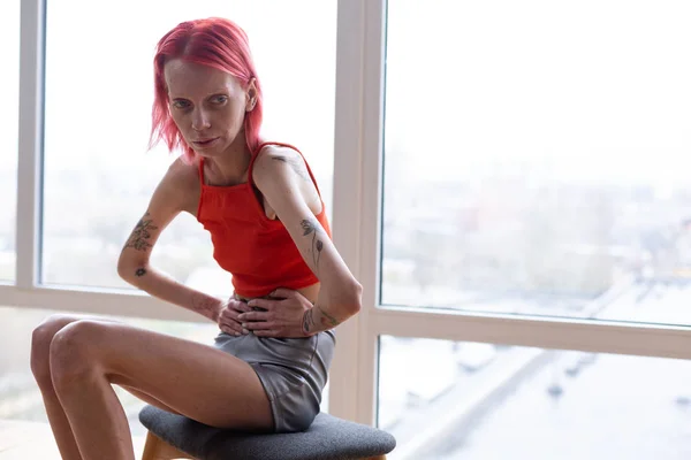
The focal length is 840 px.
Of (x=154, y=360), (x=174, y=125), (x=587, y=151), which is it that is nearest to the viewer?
(x=154, y=360)

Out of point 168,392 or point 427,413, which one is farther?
point 427,413

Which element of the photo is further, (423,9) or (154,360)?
(423,9)

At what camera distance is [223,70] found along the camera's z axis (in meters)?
1.71

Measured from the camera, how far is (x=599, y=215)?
7.18 feet

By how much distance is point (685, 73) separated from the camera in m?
2.12

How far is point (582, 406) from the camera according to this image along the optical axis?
87.7 inches

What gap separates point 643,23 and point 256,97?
40.9 inches

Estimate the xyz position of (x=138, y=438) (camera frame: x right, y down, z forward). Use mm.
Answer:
(-666, 674, 2691)

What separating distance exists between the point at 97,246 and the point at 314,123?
853mm

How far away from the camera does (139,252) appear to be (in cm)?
203

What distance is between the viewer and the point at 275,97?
8.10 feet

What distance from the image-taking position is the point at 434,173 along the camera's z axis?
7.65ft

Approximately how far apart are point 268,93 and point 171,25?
1.33 feet

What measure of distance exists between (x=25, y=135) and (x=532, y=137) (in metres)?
1.62

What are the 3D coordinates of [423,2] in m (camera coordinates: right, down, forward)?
(0.22, -0.63, 2.32)

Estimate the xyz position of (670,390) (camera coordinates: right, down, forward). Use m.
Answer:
(0.84, 0.41, 2.14)

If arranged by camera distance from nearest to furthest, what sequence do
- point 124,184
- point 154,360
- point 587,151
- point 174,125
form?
1. point 154,360
2. point 174,125
3. point 587,151
4. point 124,184

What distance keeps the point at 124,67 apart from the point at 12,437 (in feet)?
4.22

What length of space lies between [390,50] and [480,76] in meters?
0.27

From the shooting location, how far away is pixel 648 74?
2.14 meters

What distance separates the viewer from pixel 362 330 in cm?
238

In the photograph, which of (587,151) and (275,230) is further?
(587,151)
